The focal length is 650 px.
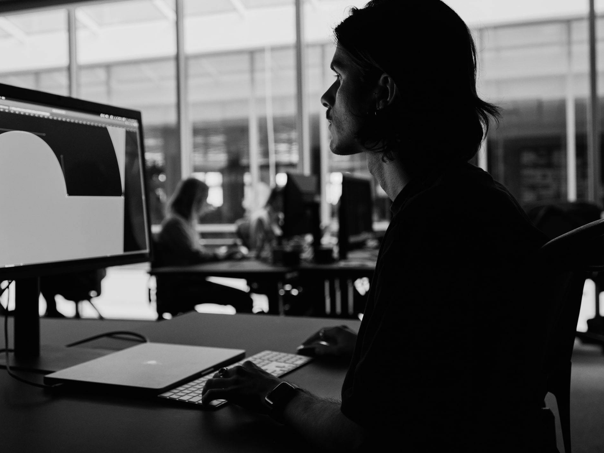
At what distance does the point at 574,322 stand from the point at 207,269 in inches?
123

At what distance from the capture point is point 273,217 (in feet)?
16.6

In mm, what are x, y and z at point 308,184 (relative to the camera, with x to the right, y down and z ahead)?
(41, -273, 4265)

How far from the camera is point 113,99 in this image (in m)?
7.03

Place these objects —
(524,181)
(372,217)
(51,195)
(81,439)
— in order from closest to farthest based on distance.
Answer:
(81,439) → (51,195) → (372,217) → (524,181)

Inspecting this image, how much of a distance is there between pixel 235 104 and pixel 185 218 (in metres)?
2.77

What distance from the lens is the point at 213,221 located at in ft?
22.5

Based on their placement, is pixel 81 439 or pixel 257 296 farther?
pixel 257 296

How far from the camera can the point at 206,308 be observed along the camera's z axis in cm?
647

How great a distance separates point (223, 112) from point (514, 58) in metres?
2.95

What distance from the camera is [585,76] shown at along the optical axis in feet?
18.1

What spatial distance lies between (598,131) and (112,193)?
5.00 m

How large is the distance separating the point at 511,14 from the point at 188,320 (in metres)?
5.12

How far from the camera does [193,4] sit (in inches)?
248

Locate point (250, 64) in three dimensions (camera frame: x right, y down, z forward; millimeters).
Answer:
(-538, -1694, 6798)

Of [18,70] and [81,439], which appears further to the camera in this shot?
[18,70]

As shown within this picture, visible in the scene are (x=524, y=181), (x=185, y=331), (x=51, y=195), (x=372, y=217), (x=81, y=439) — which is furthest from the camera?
(x=524, y=181)

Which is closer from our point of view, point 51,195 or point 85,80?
point 51,195

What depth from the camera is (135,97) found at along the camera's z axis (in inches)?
281

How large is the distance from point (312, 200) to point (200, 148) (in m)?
2.68

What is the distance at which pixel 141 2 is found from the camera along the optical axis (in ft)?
20.9

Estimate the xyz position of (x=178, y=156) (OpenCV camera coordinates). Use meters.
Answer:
(-1.24, -0.70, 6.49)

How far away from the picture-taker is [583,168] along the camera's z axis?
225 inches
